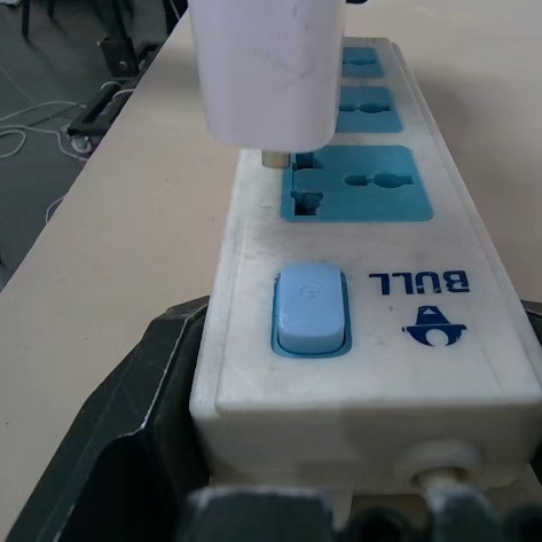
> how wide the switch is? Roughly is fine.
1 cm
> How much distance separates the camera from the white charger? Roughly is fine.
6 cm
> From this vantage point, how far off is the switch? Roughly is fine.
7 cm
> How far is the white charger away from the switch? Roughly is fine.
4 cm
